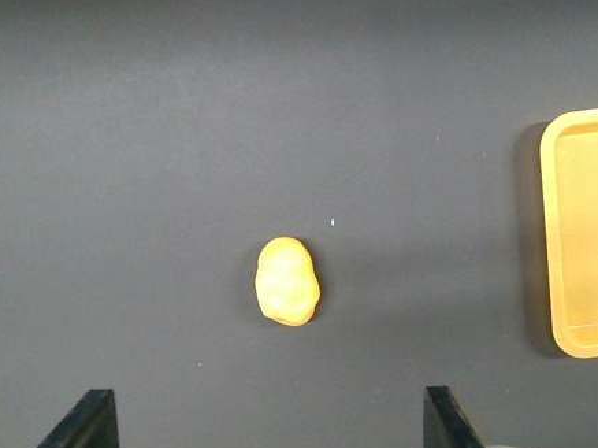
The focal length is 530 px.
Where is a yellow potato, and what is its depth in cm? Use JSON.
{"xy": [288, 288], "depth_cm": 54.0}
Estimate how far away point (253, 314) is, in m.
0.592
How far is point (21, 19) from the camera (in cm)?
55.0
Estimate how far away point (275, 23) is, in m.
0.553
